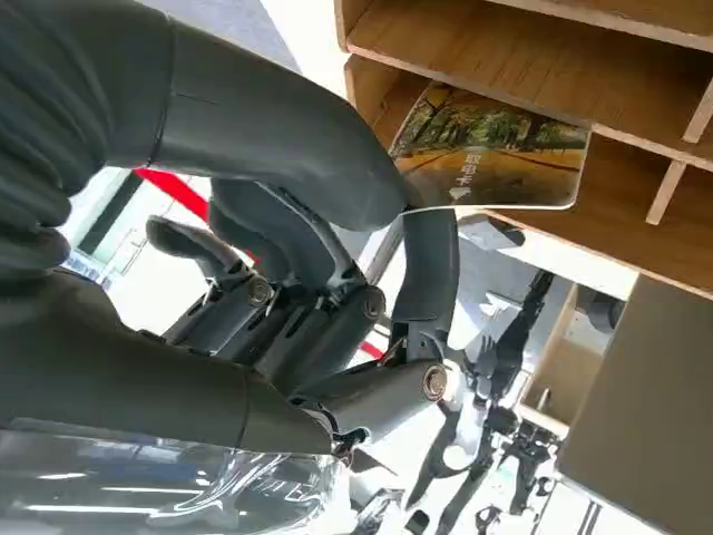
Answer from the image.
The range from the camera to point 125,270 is 3.16 m.
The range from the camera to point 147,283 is 3.31 m.
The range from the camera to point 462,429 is 1.77 m.
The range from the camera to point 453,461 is 1.74 m.
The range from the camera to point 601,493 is 0.17 m.
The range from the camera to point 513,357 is 2.01 m.
